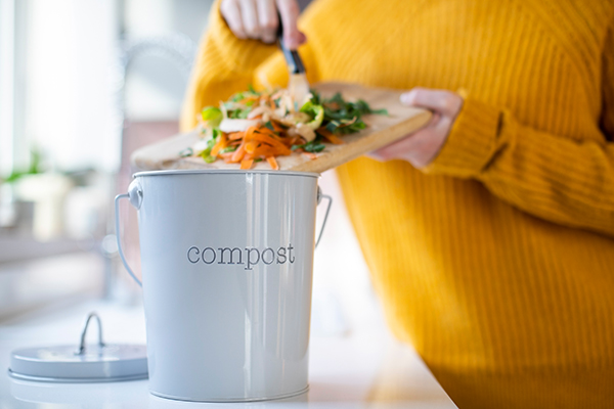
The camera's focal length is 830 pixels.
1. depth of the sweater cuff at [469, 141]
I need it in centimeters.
It's roughly 103.7 cm from the lens.
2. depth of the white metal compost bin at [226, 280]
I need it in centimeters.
It's roughly 77.4 cm from the lens.
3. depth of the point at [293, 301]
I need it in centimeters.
It's roughly 79.8 cm from the lens.
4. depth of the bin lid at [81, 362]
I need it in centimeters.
It's roughly 86.1 cm from the lens.
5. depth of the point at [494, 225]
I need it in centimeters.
It's roughly 121.4 cm from the lens.
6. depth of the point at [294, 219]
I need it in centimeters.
It's roughly 79.3 cm from the lens.
